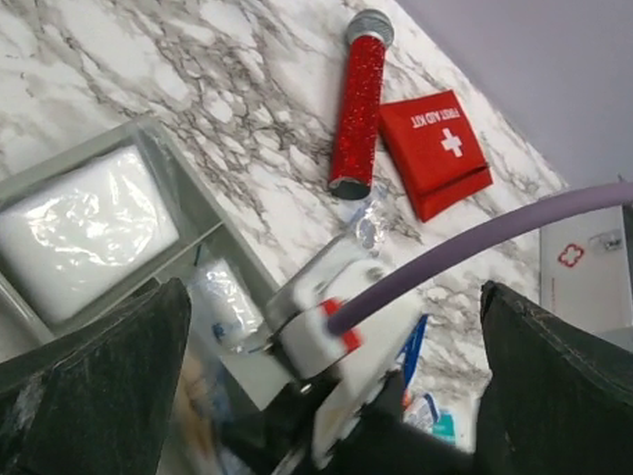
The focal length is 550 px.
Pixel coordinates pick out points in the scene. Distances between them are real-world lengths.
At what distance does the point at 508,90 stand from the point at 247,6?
0.450 m

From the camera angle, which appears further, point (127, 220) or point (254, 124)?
point (254, 124)

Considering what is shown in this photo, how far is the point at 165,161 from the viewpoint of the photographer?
1.209 feet

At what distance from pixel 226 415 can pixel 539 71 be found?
65.4 centimetres

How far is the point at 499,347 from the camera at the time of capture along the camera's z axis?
12.8 centimetres

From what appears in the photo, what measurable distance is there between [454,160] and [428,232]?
0.095 metres

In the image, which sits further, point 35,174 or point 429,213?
point 429,213

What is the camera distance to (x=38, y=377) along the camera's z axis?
0.088 metres

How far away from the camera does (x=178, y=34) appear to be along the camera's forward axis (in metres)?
0.453

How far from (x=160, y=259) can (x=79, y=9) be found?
194mm

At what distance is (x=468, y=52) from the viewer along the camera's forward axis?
0.759 m

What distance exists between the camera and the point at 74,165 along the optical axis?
32.6cm

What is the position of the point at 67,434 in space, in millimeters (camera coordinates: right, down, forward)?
(-41, 32, 92)

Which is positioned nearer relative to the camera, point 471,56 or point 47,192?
point 47,192

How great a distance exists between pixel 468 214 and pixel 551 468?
1.943 ft

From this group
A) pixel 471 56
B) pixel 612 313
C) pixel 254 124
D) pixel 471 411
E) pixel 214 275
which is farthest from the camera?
pixel 471 56

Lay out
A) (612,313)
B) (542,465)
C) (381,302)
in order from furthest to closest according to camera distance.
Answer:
1. (612,313)
2. (381,302)
3. (542,465)

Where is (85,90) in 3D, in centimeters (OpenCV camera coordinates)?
(-15.9, -10.1, 38.3)

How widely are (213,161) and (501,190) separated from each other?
45.6 centimetres

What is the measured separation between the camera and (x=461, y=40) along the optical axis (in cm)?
74.7

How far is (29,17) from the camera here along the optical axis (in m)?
0.374

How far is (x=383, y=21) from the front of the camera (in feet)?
1.890

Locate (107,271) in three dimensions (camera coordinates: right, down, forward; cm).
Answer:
(-12.2, 2.0, 32.7)
